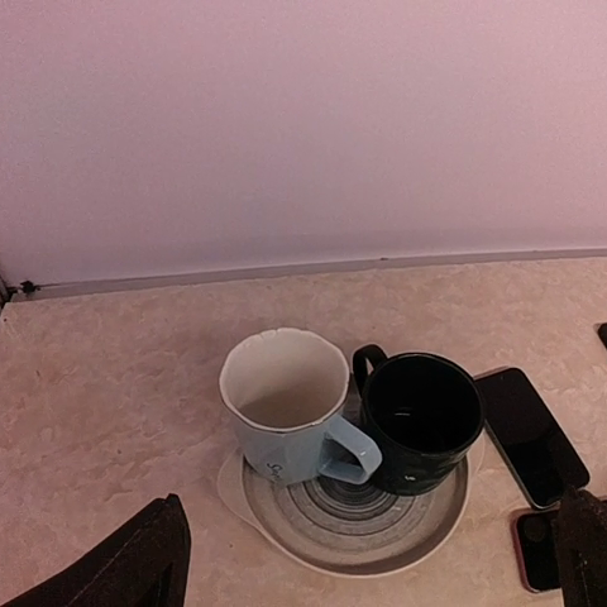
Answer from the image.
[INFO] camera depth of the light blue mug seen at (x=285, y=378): 0.320 m
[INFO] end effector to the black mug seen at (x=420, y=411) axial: 0.222 m
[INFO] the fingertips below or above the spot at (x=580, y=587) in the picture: above
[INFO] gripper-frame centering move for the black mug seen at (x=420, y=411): 0.046 m right and 0.151 m down
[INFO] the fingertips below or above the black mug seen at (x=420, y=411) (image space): below
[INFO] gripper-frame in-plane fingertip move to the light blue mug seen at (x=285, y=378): 0.058 m left and 0.103 m down
